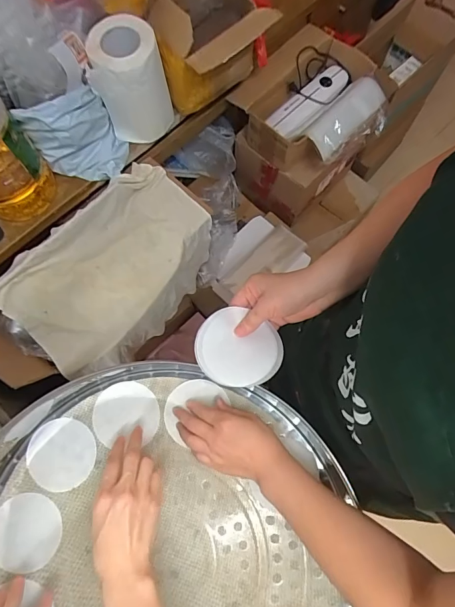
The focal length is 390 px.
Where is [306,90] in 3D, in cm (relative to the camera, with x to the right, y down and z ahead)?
(22.2, -60.1, 109.2)

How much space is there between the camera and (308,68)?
3.573 feet

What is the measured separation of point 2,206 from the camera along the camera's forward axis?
2.576 feet

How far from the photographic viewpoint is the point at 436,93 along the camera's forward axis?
1497mm

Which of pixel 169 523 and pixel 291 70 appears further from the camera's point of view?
pixel 291 70

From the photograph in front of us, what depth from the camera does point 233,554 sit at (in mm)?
520

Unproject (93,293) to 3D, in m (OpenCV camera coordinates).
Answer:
(-0.294, -0.021, 0.849)

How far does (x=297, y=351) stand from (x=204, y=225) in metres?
0.47

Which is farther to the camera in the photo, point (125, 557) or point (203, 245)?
point (203, 245)

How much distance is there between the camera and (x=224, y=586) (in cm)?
50.8

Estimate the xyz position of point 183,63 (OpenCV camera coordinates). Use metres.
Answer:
(-0.088, -0.480, 0.775)

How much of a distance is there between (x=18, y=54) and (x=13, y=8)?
8.2cm

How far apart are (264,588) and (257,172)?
1037mm

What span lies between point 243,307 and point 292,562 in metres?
0.35

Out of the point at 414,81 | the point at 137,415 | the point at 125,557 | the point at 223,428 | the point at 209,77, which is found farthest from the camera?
the point at 414,81

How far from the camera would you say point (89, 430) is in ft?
1.84

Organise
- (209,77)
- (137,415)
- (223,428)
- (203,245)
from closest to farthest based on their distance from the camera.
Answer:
(223,428) < (137,415) < (209,77) < (203,245)

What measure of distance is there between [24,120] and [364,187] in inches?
49.57

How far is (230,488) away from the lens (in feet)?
1.76

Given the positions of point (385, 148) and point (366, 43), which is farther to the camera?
point (385, 148)

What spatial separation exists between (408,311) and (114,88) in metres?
0.75

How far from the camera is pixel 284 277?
45.1 centimetres

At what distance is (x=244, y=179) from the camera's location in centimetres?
127.8
